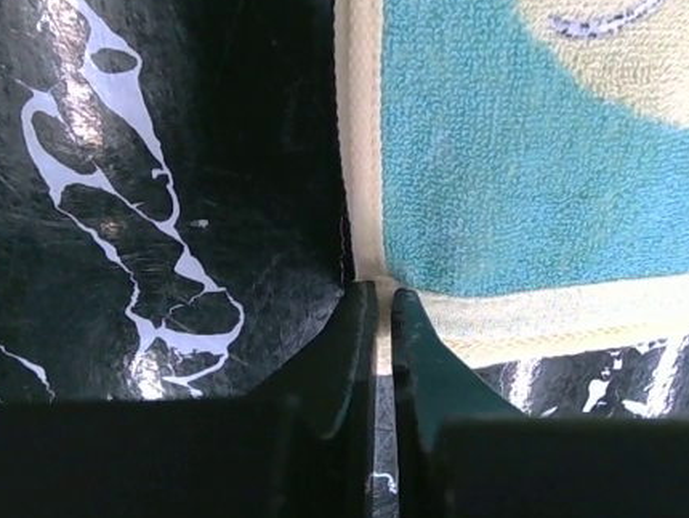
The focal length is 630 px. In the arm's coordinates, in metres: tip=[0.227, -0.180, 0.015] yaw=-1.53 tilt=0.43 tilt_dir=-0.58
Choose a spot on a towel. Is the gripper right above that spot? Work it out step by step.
Towel: at (622, 47)
Going straight down, the gripper lands at: (382, 295)
Error right in the image: about 0.050 m
Error up in the image: about 0.059 m
Image right, in the arm's axes = (cos(yaw), sin(yaw)) = (cos(-1.53), sin(-1.53)) = (0.041, -0.999)
Image up, in the arm's axes = (-sin(yaw), cos(yaw)) = (0.999, 0.041)
Move = error right * image right + error up * image up = 0.050 * (0.041, -0.999) + 0.059 * (0.999, 0.041) = (0.061, -0.048) m
Goal = tip + move = (0.227, -0.180) + (0.061, -0.048) = (0.288, -0.228) m
Distance to move = sqrt(0.061^2 + (-0.048)^2) = 0.078 m
Lined up (within 0.02 m)? 0.078 >= 0.02, so no
